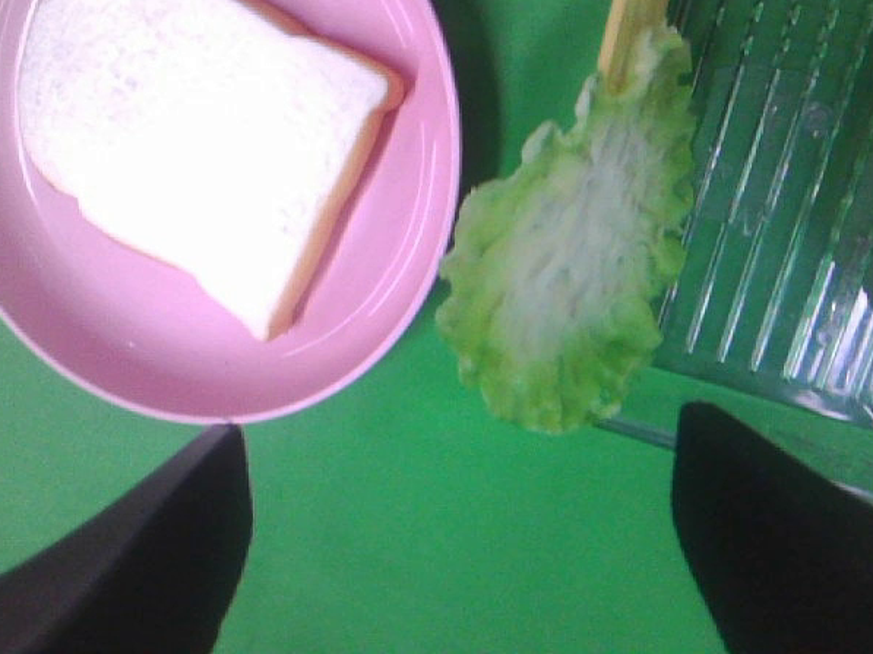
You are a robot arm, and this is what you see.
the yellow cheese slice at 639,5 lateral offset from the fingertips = Right by 5.0 centimeters
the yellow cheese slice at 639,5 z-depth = 18.5 centimeters
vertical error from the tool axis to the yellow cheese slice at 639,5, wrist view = Up by 7.0 centimeters
